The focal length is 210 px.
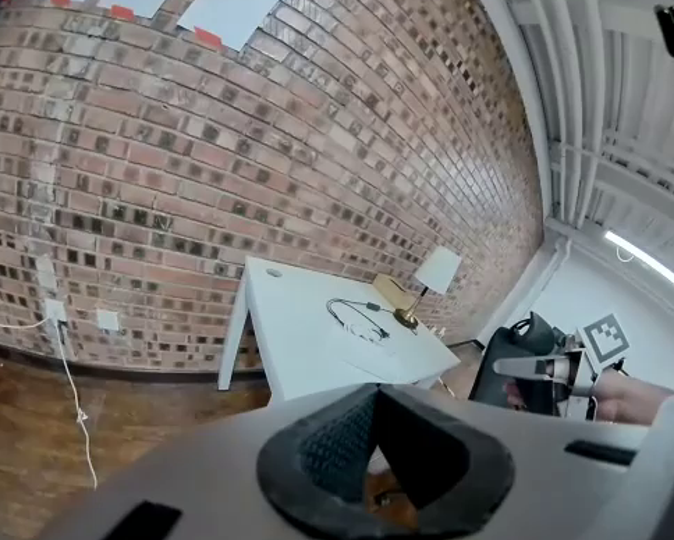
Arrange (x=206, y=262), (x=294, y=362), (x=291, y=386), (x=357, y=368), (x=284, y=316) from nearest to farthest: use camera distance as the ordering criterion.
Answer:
(x=291, y=386) < (x=294, y=362) < (x=357, y=368) < (x=284, y=316) < (x=206, y=262)

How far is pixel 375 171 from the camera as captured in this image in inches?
32.74

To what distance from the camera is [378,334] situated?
708mm

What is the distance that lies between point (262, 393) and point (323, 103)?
4.564ft

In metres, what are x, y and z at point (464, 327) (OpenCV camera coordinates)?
(1.806, 0.826, 2.577)

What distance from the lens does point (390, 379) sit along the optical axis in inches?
19.95

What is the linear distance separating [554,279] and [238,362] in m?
4.294

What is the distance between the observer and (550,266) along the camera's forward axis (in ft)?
7.855

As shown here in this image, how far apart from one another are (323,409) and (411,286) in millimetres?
1405

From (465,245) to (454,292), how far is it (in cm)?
55.0

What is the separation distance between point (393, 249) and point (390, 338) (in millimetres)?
554

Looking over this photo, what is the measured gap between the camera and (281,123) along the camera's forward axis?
1.981 ft

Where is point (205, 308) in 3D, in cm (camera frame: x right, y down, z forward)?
(-54.3, 14.9, 80.8)

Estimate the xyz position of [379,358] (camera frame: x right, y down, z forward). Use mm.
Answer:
(117, 255, 561)

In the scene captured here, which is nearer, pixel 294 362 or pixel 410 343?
pixel 294 362

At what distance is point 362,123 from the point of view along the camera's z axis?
701 mm

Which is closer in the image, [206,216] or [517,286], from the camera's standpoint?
[206,216]

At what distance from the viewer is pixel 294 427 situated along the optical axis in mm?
64

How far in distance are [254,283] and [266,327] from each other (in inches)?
7.83

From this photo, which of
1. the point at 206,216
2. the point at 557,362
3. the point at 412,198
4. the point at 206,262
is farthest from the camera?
the point at 412,198

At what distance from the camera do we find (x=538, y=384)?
18.2cm

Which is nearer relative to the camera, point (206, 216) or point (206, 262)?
point (206, 216)

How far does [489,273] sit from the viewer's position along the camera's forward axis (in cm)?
201.4
